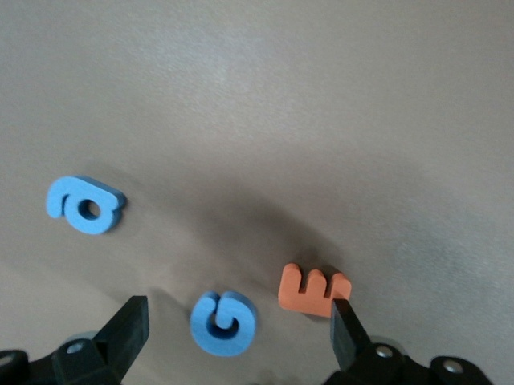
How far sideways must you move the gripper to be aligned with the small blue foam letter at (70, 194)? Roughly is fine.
left by 8 cm
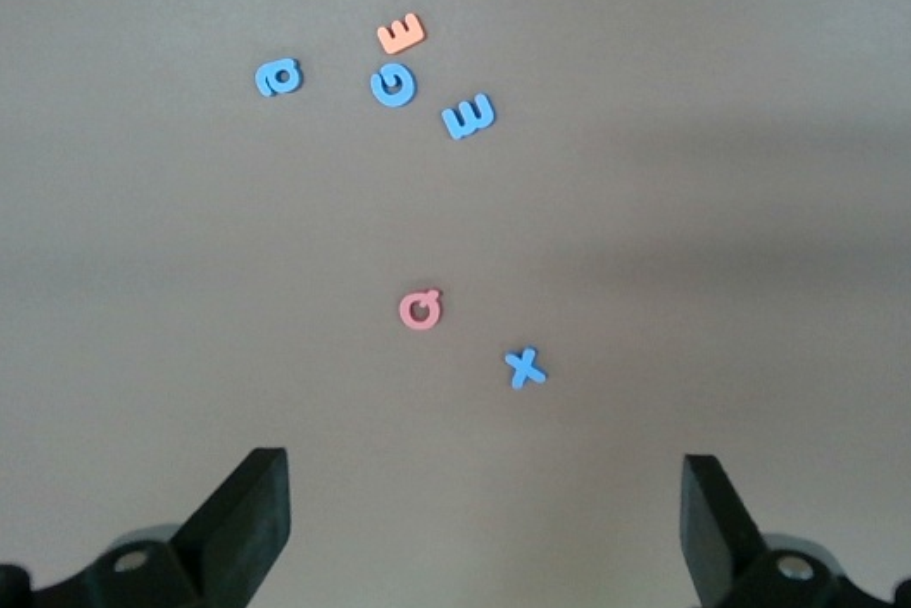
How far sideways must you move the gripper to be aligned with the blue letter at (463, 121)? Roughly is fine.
left by 4 cm
